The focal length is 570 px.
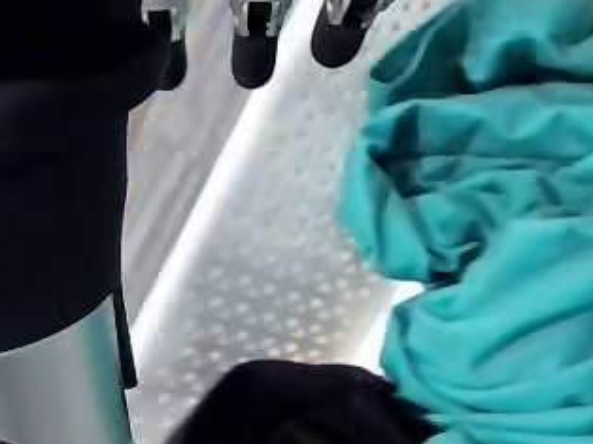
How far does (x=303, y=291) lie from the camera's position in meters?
0.264

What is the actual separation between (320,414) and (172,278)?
0.261 ft

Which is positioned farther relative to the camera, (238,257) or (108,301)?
(238,257)

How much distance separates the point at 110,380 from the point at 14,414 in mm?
13

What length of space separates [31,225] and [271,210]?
0.199m

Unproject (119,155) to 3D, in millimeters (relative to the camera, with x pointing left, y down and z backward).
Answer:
(19, -7, -59)

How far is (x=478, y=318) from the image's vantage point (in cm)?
22.2

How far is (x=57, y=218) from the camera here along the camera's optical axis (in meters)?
0.054

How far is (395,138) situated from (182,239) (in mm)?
97

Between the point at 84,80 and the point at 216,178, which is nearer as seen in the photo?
the point at 84,80

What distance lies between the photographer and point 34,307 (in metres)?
0.057

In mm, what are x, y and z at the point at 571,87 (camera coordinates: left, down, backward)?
(-95, -48, -231)

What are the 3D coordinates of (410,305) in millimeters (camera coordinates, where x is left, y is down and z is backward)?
(-43, 33, -246)

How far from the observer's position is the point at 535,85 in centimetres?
23.9

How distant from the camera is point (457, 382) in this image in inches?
8.82

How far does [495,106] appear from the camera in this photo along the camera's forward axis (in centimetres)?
23.6

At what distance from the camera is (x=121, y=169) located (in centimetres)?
6.1

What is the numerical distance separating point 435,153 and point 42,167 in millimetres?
217

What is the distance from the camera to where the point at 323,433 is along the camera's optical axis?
0.231 m

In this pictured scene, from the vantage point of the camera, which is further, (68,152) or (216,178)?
(216,178)

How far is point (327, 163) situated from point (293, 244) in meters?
0.038
